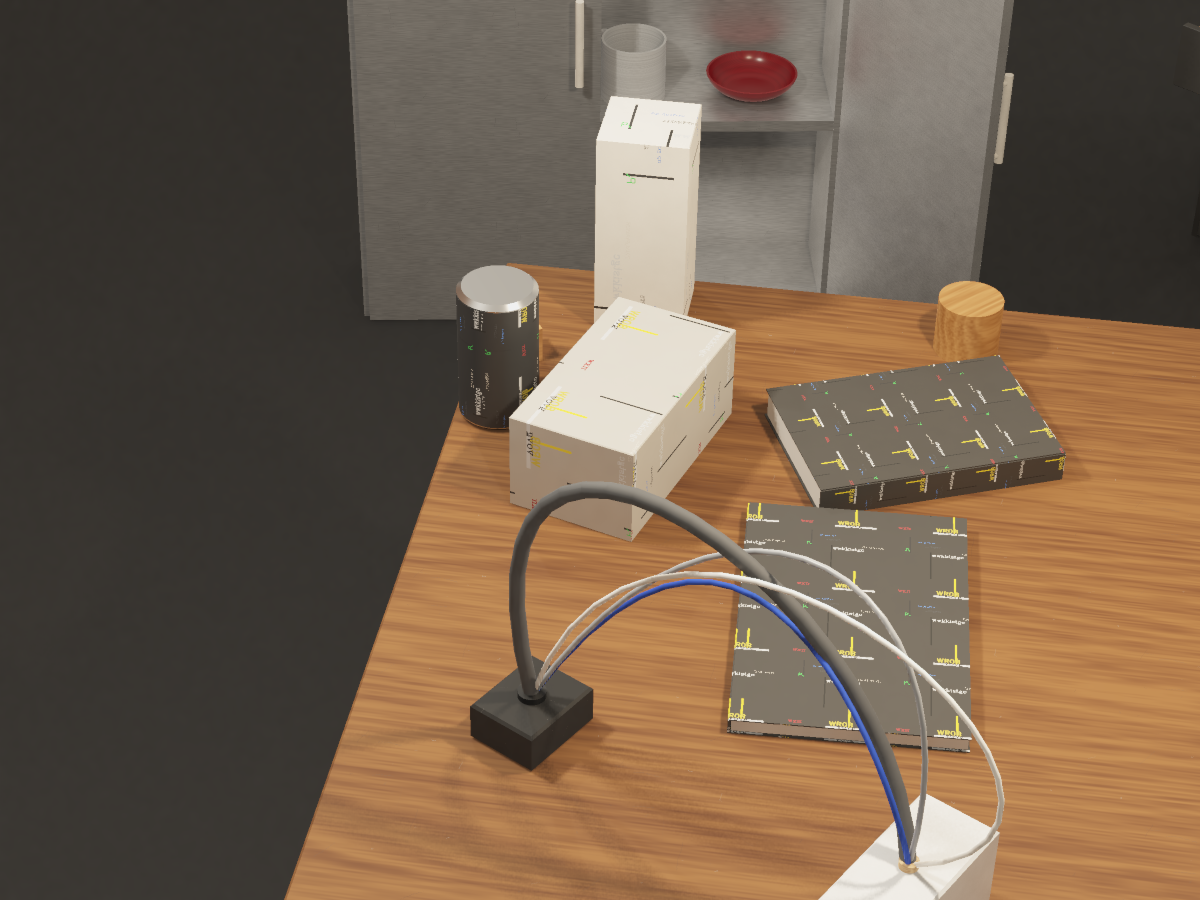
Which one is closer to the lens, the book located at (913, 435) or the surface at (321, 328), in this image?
The book located at (913, 435)
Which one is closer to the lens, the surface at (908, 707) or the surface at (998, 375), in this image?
The surface at (908, 707)
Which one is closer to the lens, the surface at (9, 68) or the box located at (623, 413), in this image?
The box located at (623, 413)
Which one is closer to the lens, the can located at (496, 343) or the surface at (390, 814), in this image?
The surface at (390, 814)
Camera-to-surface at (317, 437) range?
322 centimeters
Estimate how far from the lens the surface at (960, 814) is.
156 centimeters
